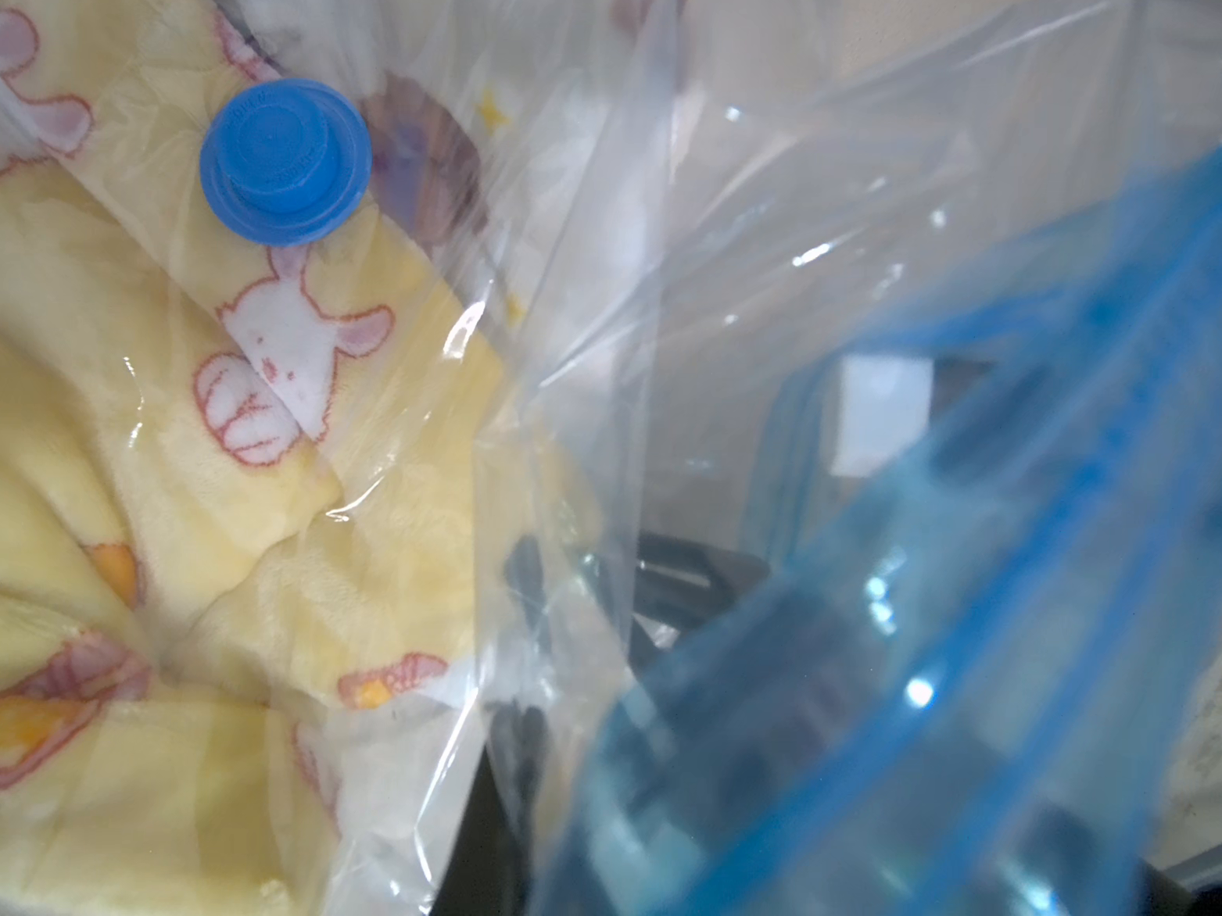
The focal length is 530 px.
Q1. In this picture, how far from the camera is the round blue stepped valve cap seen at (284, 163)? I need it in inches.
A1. Seen from the camera, the round blue stepped valve cap seen at (284, 163) lies at a depth of 5.9in.

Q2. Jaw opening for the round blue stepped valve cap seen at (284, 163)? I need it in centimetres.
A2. A grasp on the round blue stepped valve cap seen at (284, 163) requires a jaw opening of about 4.8cm.

